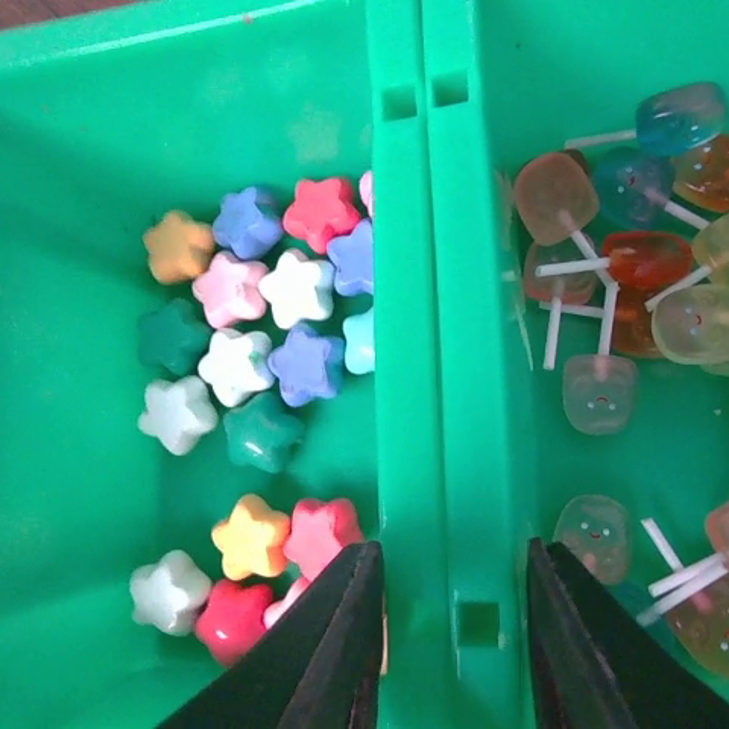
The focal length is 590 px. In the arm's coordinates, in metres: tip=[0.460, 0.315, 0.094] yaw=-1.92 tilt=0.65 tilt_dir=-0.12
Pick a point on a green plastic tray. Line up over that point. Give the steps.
Green plastic tray: pixel (524, 75)
Spot straight below the gripper: (454, 578)
Offset right in the image ~ 0.012 m
Offset up in the image ~ 0.101 m
Image right, in the arm's axes = (cos(yaw), sin(yaw)) = (cos(-1.92), sin(-1.92)) = (-0.342, -0.940)
Image up, in the arm's axes = (-sin(yaw), cos(yaw)) = (0.940, -0.342)
Move = offset right * image right + offset up * image up = 0.012 * (-0.342, -0.940) + 0.101 * (0.940, -0.342) = (0.091, -0.046) m
Goal = tip + move = (0.460, 0.315) + (0.091, -0.046) = (0.551, 0.269) m
Distance to move = sqrt(0.091**2 + (-0.046)**2) = 0.102 m
Lined up already (within 0.02 m)? 0.102 >= 0.02, so no
